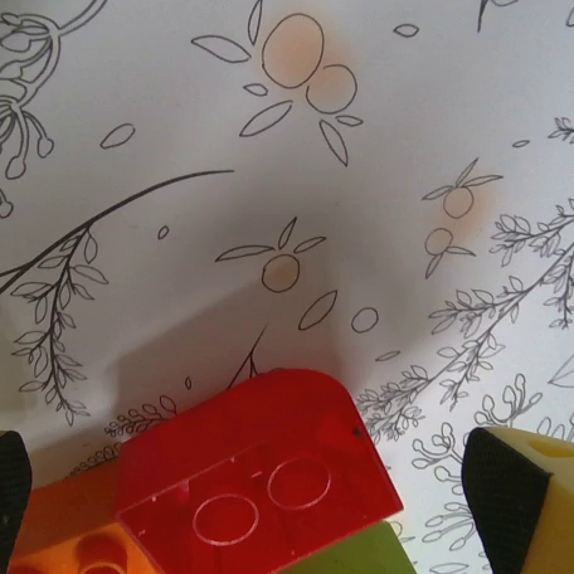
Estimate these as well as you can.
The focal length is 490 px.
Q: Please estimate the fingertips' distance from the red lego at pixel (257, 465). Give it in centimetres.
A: 0.5 cm.
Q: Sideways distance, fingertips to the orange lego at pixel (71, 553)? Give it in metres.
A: Probably 0.034 m to the left.
